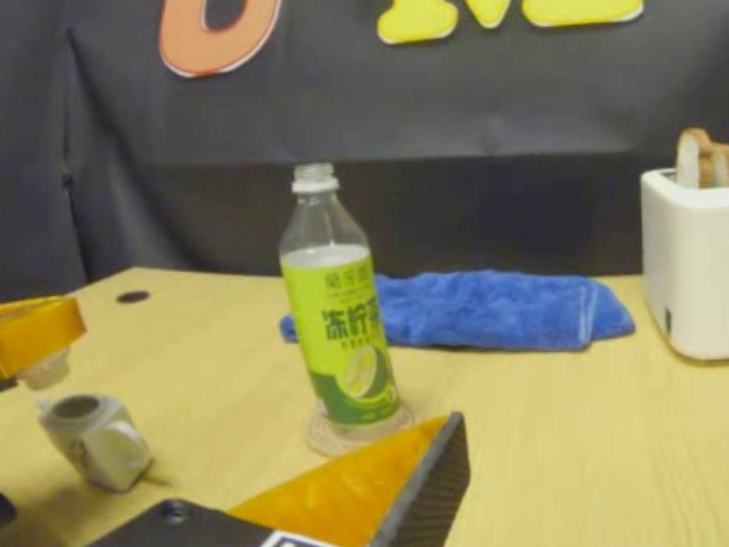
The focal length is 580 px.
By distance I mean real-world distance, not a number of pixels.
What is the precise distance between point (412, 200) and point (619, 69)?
12.93 inches

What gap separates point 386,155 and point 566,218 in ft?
0.850

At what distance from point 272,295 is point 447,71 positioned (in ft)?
1.371

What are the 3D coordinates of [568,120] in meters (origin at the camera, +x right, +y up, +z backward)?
(0.236, 0.206, -0.608)

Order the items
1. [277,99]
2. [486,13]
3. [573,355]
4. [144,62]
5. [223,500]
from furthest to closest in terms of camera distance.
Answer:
[144,62] → [277,99] → [486,13] → [573,355] → [223,500]

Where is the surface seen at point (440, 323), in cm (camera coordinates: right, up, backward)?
(7.4, -5.5, -55.6)

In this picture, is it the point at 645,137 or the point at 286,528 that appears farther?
the point at 645,137

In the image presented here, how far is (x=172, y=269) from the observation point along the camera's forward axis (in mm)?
1064

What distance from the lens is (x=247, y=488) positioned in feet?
1.193

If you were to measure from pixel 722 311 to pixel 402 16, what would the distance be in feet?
1.930

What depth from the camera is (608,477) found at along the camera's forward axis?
304 millimetres

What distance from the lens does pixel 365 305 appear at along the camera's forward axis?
0.375 metres

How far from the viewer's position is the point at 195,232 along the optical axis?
987 mm

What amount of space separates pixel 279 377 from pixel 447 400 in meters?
0.172

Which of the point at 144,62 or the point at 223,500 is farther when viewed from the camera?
the point at 144,62

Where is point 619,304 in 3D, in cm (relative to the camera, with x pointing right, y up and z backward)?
(26.8, -4.2, -55.8)

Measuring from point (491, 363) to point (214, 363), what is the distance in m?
0.292

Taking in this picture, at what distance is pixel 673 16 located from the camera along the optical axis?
0.502m

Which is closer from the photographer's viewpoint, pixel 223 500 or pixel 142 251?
pixel 223 500

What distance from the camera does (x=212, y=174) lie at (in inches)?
36.40

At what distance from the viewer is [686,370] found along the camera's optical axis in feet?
1.327

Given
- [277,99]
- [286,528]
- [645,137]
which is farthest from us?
[277,99]

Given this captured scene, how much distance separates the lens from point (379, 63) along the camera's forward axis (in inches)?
28.41
